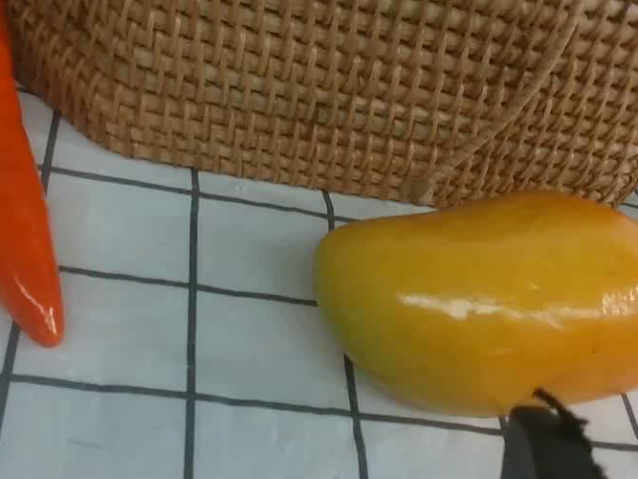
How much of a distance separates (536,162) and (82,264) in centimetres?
16.0

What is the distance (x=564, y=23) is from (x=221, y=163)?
122 mm

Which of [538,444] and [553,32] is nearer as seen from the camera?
[538,444]

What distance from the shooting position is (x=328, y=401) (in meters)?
0.259

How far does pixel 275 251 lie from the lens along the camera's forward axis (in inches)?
11.67

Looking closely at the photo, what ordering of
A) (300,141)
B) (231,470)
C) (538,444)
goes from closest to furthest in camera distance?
(538,444), (231,470), (300,141)

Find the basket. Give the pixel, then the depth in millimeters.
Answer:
(388, 37), 267 millimeters

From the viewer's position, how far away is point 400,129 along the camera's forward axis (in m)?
0.295

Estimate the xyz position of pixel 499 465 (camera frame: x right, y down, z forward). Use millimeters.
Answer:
(54, 68, 263)

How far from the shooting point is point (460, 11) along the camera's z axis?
0.261 metres

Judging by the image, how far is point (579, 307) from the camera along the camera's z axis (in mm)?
243

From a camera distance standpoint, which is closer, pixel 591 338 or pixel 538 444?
pixel 538 444

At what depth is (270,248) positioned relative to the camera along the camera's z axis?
297 mm

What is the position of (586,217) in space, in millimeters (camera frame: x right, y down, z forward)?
(80, -6, 264)

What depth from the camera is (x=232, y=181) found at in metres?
0.312

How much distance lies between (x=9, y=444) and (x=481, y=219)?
146 millimetres

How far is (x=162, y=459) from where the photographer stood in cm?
22.7

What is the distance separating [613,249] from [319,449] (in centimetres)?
10.3
